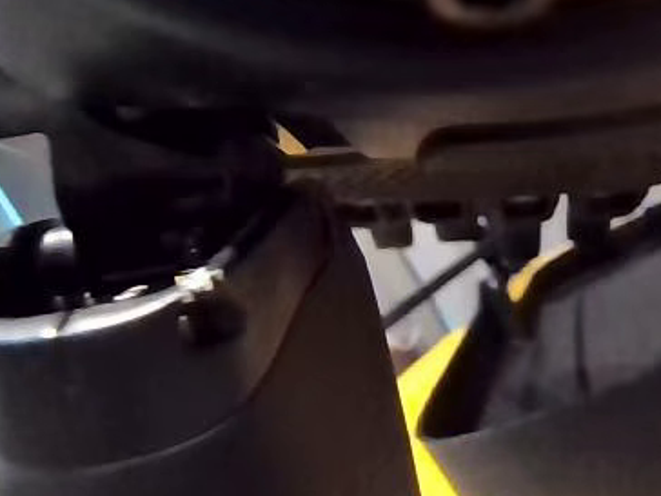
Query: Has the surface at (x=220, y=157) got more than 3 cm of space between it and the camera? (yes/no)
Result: Yes
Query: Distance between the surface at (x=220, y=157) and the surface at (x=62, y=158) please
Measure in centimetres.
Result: 1.8 cm
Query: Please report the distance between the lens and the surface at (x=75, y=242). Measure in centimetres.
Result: 7.0 cm
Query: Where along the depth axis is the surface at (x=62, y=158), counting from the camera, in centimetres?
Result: 7.0 cm
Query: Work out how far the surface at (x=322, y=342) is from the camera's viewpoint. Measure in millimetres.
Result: 67 mm
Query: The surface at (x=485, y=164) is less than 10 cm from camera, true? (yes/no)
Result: Yes
